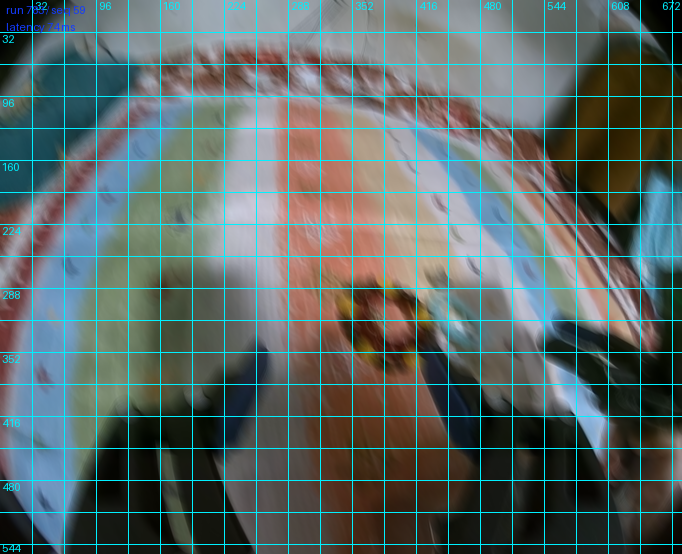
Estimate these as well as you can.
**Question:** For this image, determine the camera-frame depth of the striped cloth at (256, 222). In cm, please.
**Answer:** 24.7

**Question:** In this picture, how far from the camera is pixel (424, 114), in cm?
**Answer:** 66.1

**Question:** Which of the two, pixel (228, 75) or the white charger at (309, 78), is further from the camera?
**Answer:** white charger at (309, 78)

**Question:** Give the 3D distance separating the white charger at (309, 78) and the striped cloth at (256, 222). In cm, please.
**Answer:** 61.5

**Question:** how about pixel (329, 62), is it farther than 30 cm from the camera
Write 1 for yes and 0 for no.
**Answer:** 1

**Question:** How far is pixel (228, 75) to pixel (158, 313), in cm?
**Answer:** 69.5

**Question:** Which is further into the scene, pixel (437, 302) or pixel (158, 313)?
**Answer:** pixel (437, 302)

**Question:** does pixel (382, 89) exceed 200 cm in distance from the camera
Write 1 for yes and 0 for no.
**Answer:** 0

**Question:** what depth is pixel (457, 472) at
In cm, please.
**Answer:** 15.4

